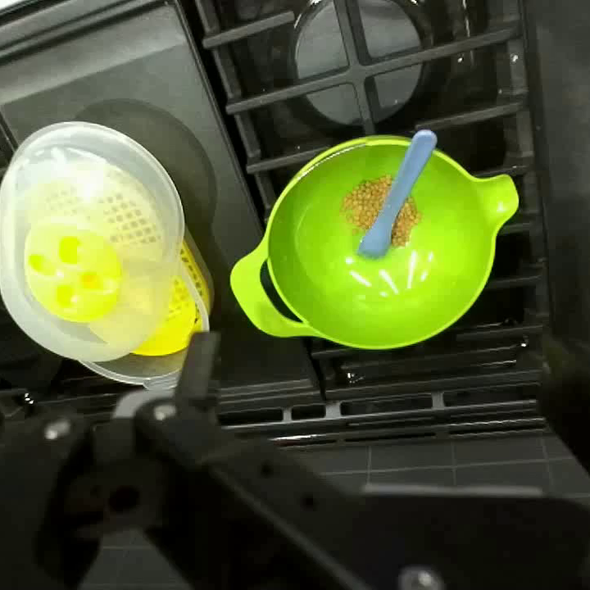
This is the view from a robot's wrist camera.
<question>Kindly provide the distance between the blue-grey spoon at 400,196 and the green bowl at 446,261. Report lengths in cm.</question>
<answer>About 7.7 cm</answer>
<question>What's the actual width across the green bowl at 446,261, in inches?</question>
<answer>About 7.3 in</answer>
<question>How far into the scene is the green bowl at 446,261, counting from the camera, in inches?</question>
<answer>About 20.6 in</answer>
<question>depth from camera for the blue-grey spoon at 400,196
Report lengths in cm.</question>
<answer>About 49.0 cm</answer>
